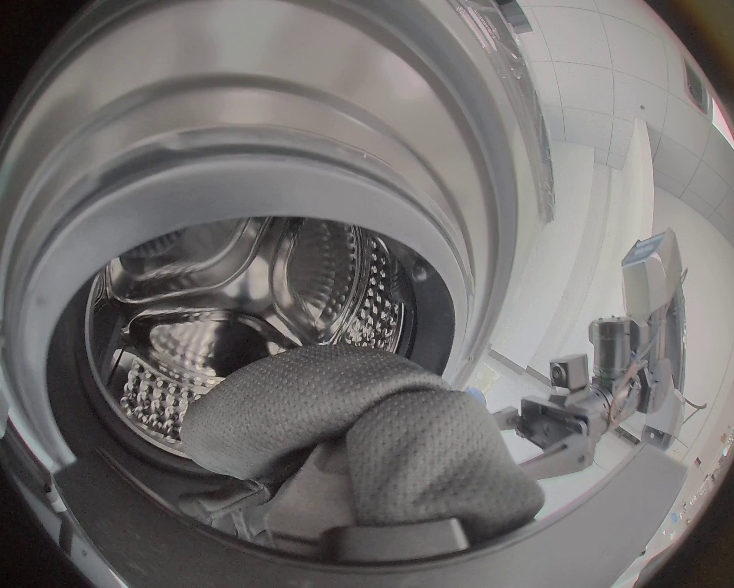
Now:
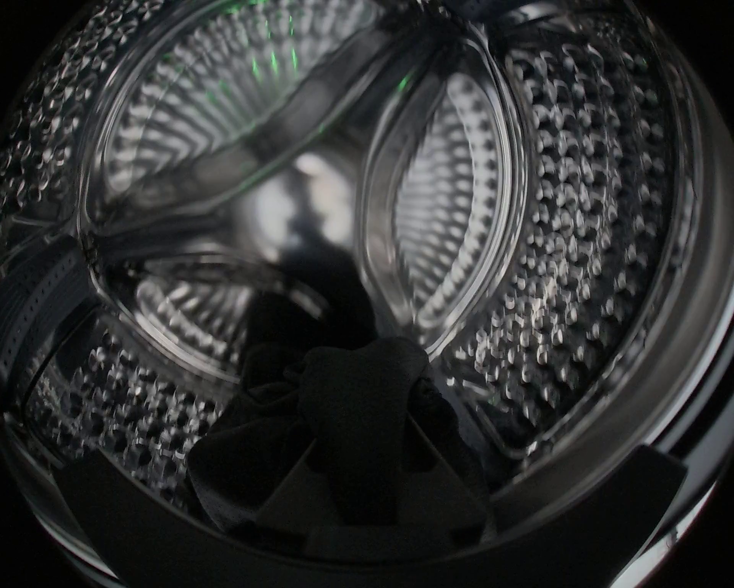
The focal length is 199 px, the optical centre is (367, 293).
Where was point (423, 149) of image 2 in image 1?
[295, 248]
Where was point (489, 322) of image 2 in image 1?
[356, 320]
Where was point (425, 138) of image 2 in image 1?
[296, 244]
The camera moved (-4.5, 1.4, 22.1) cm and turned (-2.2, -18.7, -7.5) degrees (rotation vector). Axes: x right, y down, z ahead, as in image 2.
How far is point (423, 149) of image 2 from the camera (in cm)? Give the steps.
Match in image 1: (295, 248)
Lens distortion: too large to triangulate
Depth by eye ≈ 13.3 cm
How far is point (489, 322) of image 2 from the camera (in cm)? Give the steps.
Match in image 1: (356, 320)
Lens distortion: too large to triangulate
Depth by eye ≈ 24.2 cm
